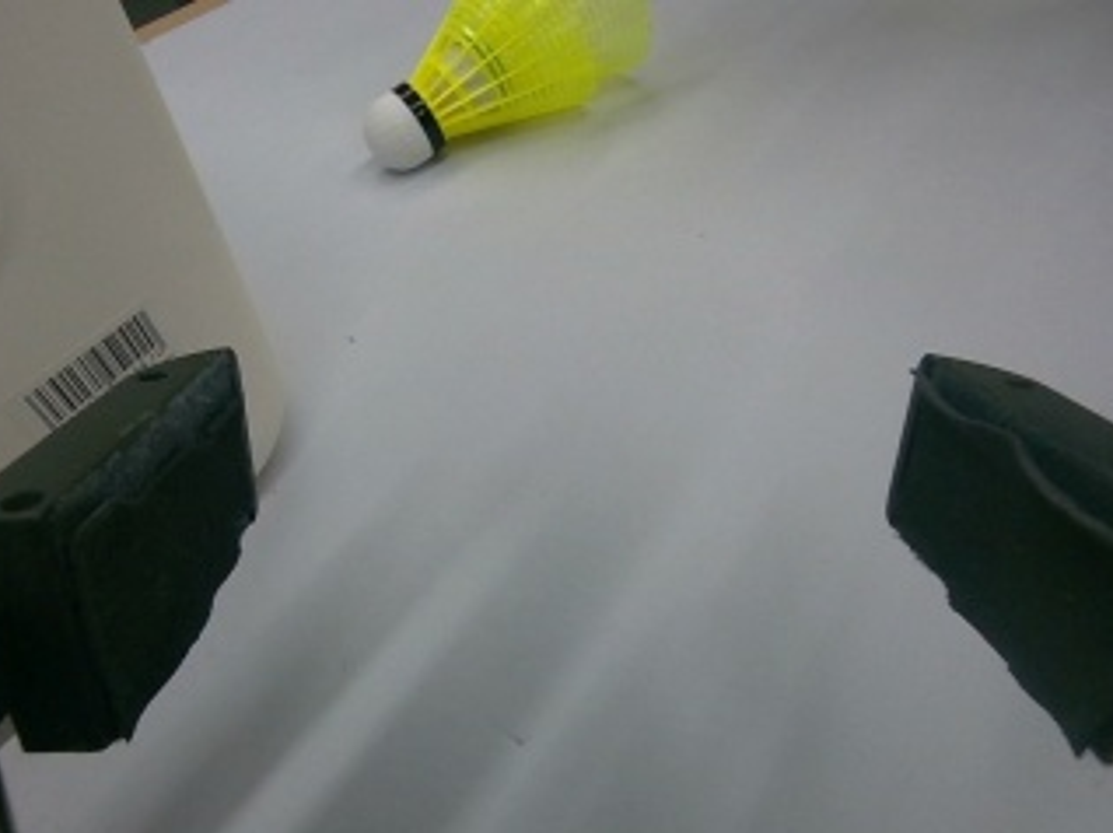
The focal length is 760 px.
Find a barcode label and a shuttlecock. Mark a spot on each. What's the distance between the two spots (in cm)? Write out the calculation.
Barcode label: at (127, 351), depth ~ 13.4 cm
Shuttlecock: at (519, 61), depth ~ 27.1 cm
Difference across the image ~ 13.5 cm
Depth difference = 27.1 - 13.4 = 13.7 cm
Total distance = sqrt(difference across the image**2 + depth difference**2) = sqrt(13.5**2 + 13.7**2) = 19.2 cm
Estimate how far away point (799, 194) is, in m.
0.240
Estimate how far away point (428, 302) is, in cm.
22.8
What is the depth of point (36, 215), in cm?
11.5
